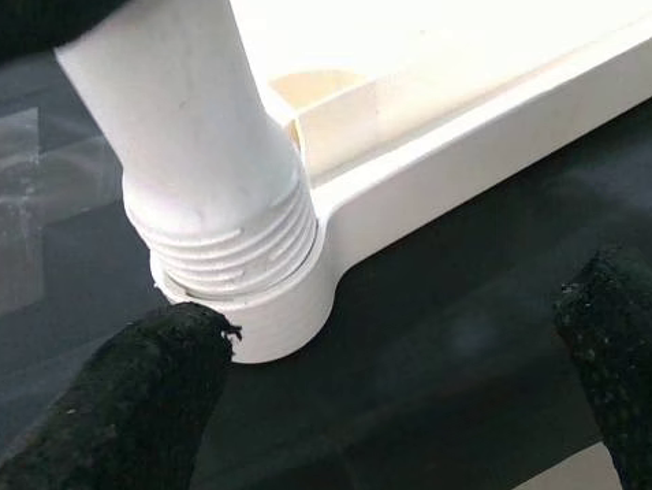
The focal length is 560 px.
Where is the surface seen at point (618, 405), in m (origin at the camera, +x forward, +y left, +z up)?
(0.078, -0.043, -0.024)

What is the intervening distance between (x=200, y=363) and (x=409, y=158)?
0.422 ft

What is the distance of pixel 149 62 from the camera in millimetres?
107

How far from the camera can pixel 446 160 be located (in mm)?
203

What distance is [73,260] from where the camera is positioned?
0.766ft

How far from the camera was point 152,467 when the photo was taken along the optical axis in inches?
2.79

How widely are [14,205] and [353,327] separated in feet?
0.578

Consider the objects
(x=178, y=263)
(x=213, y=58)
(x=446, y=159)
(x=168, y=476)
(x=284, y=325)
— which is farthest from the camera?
(x=446, y=159)

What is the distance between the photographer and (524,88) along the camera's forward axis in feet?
0.687

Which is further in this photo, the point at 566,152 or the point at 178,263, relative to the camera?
the point at 566,152

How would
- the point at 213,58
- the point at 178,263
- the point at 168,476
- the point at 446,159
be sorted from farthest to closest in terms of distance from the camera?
the point at 446,159 > the point at 178,263 > the point at 213,58 > the point at 168,476

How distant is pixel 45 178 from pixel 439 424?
0.714 feet

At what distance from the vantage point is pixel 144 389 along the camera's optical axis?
0.235 feet

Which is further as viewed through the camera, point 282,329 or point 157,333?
point 282,329

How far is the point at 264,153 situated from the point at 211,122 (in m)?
0.019

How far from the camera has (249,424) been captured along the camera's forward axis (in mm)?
172

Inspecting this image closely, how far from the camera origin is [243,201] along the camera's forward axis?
0.457 feet

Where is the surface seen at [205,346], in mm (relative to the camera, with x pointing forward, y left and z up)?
(90, 19, -17)

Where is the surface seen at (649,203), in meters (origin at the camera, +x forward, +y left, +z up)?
(0.202, -0.122, 0.016)

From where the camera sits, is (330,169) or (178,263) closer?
(178,263)

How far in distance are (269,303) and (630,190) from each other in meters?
0.145

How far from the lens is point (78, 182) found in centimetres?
26.8

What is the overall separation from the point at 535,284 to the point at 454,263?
2.9 centimetres
